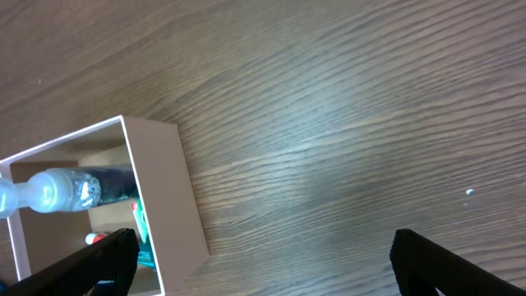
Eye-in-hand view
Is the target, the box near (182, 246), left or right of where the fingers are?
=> left
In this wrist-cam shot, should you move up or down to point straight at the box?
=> down
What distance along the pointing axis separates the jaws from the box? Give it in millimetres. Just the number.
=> 156
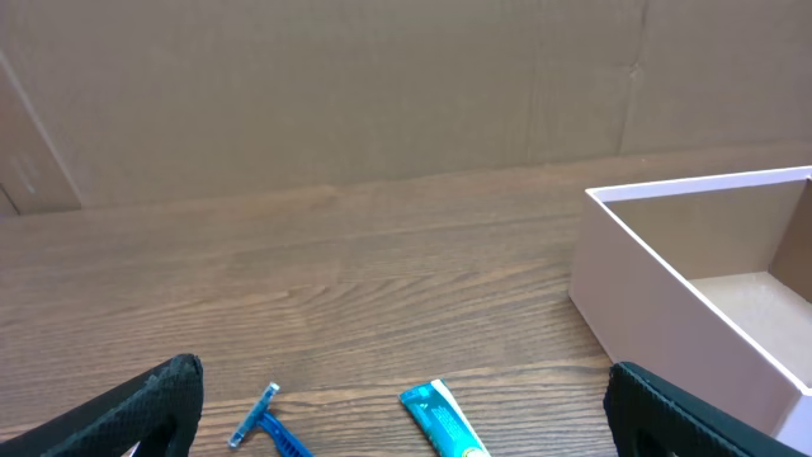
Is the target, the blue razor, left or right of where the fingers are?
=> left
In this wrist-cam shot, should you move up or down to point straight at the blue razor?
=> down
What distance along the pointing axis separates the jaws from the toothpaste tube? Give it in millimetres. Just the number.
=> 122
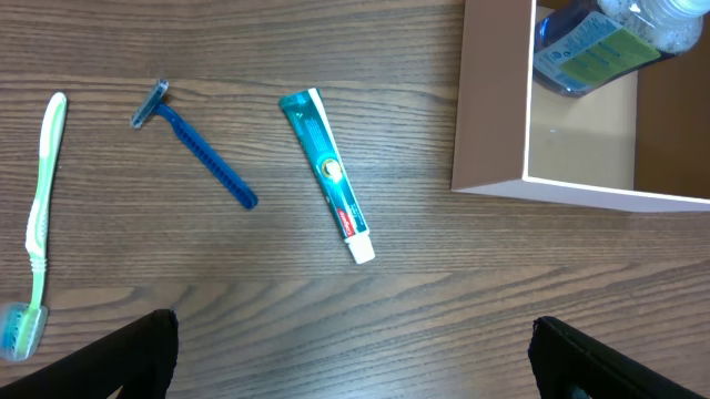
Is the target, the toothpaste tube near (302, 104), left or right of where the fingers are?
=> left
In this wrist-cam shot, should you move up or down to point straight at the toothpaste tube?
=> up
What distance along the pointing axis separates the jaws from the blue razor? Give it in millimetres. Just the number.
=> 199
